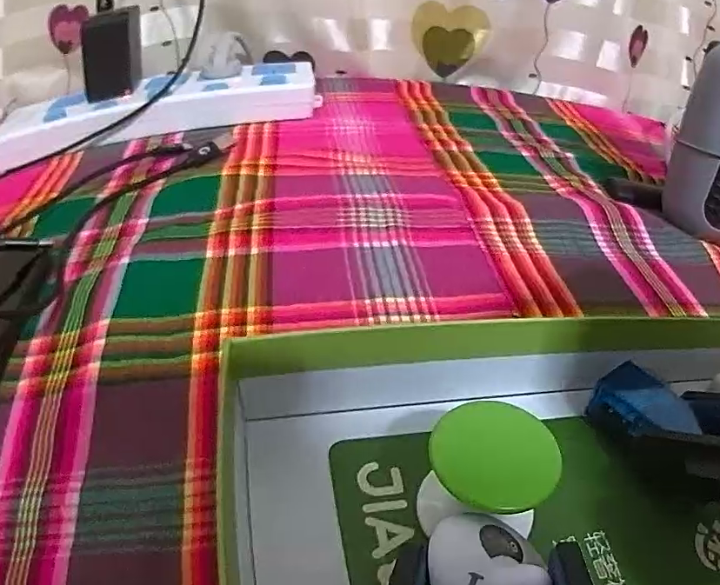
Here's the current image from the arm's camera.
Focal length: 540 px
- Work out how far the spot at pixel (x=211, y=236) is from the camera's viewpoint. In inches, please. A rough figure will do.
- Close to 10in.
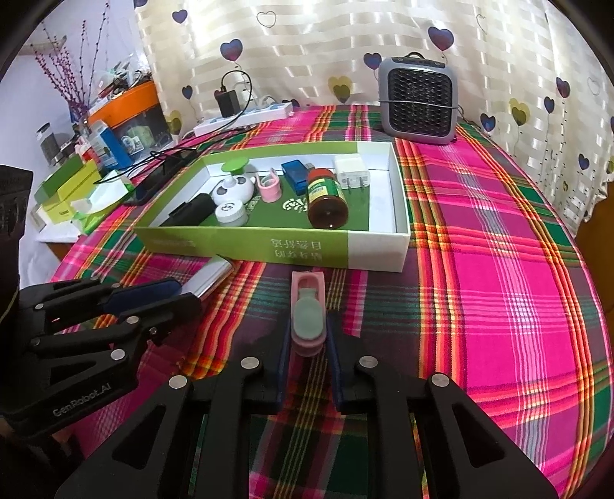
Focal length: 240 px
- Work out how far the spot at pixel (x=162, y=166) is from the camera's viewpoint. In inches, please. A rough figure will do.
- Close to 14in.
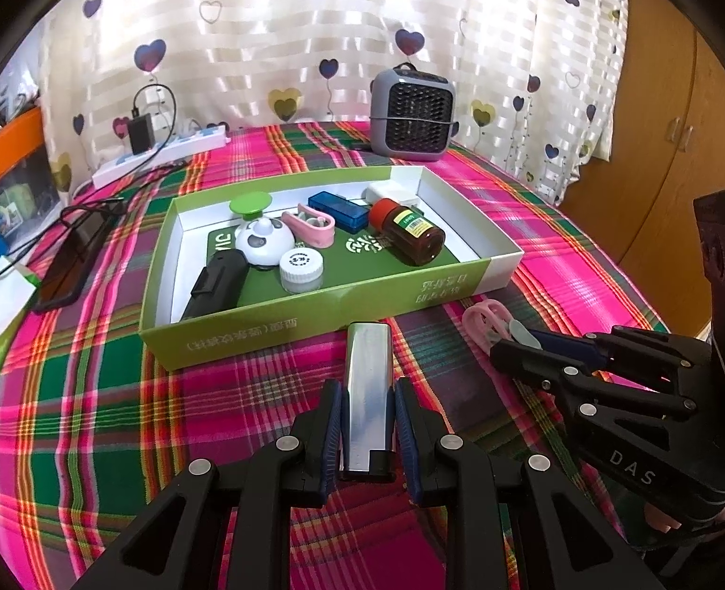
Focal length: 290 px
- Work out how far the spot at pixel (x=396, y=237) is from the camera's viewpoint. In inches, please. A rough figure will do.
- Close to 8in.
